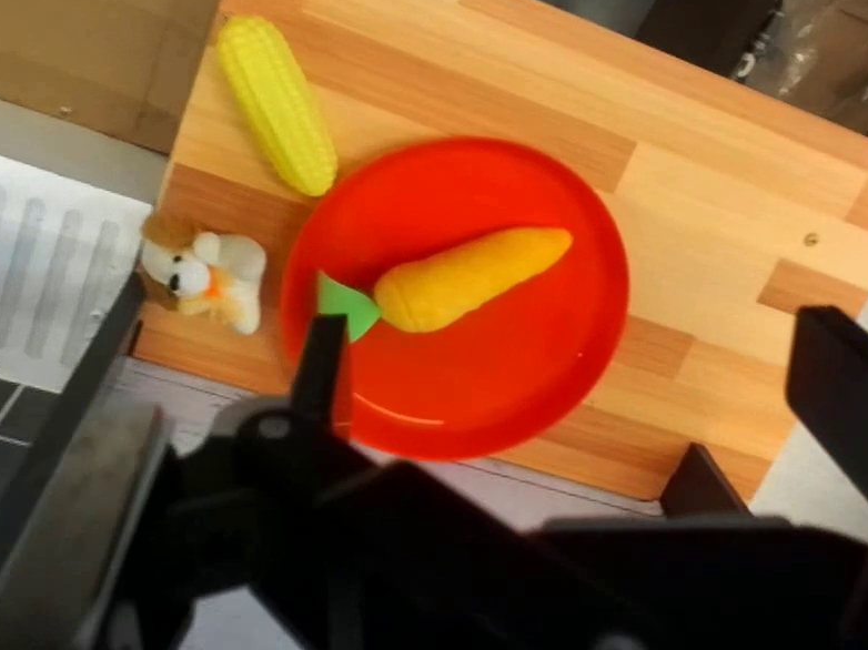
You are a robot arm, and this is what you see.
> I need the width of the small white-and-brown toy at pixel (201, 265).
Roughly 4 centimetres.
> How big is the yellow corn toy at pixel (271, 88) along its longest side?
Roughly 9 centimetres.
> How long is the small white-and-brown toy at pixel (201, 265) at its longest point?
Roughly 6 centimetres.
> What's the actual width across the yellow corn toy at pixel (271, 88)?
Roughly 3 centimetres.
